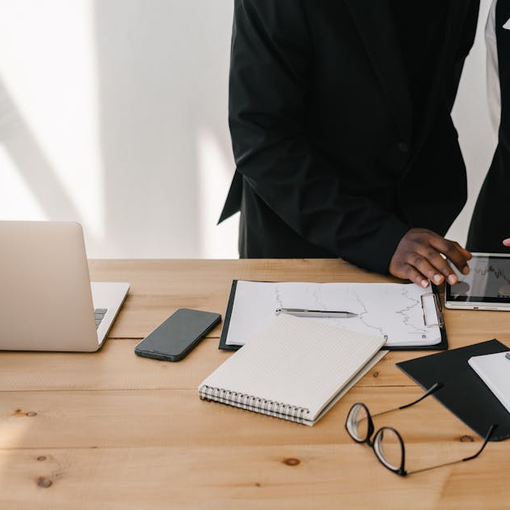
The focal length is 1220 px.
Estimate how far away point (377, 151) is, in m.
2.045
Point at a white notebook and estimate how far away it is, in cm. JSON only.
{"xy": [294, 368], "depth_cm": 156.1}
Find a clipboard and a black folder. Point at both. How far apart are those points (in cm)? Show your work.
Clipboard: at (416, 314), depth ≈ 173.3 cm
Black folder: at (464, 388), depth ≈ 155.3 cm
Offset across the image ≈ 10.2 cm
Depth offset = 173.3 - 155.3 = 18.0 cm
Straight-line distance = √(offset across the image² + depth offset²) = √(10.2² + 18.0²) = 20.7 cm
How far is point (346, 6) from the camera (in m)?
1.880
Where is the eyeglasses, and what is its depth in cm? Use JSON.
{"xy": [391, 436], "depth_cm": 146.1}
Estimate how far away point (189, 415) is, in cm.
149.4
